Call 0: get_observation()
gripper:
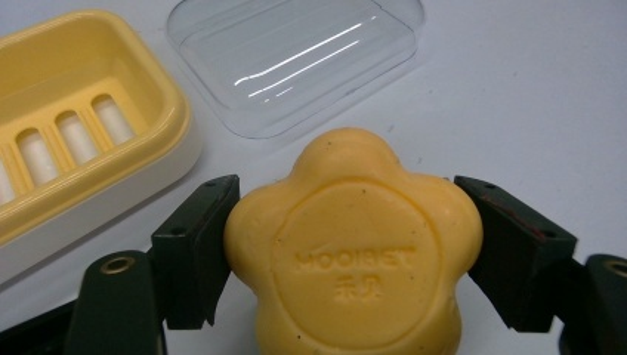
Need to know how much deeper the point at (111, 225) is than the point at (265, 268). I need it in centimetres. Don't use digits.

Seven centimetres

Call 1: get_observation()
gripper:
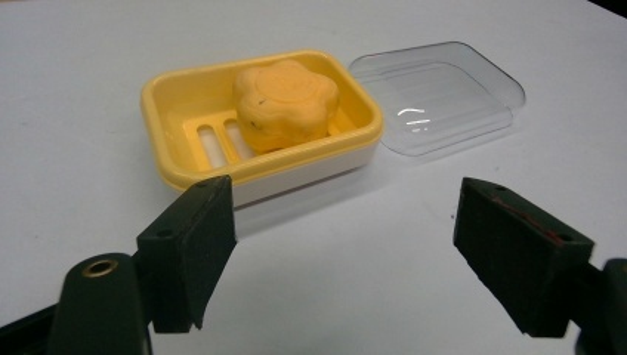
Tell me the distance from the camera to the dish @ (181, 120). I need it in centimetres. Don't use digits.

Twenty-one centimetres

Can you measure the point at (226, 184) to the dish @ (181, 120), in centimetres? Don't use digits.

Thirteen centimetres

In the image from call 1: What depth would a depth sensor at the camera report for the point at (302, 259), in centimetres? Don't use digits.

Seventeen centimetres

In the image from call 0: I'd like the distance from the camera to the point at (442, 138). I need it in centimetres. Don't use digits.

Sixteen centimetres

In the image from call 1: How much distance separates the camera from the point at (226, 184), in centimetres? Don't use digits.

Nine centimetres

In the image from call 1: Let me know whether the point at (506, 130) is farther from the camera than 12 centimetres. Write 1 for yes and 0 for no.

1

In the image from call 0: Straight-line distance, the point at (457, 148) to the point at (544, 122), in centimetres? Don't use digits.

Five centimetres

